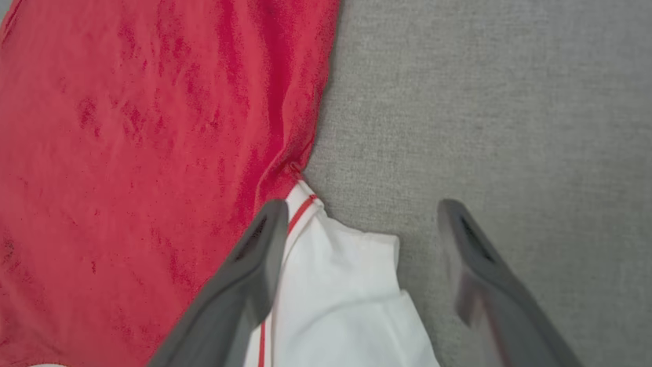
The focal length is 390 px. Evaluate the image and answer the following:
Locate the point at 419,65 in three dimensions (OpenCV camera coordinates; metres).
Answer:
(0.051, -0.064, 0.205)

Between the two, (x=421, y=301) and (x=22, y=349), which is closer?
(x=421, y=301)

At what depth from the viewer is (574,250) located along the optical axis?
0.164 meters

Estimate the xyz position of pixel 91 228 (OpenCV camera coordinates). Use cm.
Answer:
(-16.0, 3.1, 27.2)

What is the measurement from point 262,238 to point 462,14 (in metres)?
0.178

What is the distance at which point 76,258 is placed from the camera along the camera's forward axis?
275 millimetres

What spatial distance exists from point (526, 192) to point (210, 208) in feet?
0.577

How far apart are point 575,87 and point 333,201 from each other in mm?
134

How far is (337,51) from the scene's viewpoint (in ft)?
0.738

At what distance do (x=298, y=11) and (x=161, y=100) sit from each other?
0.110 metres

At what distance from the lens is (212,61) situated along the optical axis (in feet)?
0.839

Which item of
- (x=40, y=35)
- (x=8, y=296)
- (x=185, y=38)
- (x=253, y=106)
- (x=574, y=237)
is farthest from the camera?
(x=40, y=35)

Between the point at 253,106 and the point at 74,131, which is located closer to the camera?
the point at 253,106

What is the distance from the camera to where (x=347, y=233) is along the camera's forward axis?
0.195 meters

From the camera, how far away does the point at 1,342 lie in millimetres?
299

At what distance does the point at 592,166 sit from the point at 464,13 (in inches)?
4.09

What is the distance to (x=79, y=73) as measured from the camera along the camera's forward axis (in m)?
0.305

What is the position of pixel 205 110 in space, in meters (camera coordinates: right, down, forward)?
(-0.076, -0.046, 0.250)

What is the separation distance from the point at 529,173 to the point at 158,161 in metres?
0.223

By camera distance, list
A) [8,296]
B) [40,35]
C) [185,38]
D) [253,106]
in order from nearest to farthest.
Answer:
[253,106]
[185,38]
[8,296]
[40,35]

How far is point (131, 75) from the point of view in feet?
0.924

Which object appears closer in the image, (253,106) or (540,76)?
(540,76)

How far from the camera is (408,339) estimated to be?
0.174 m
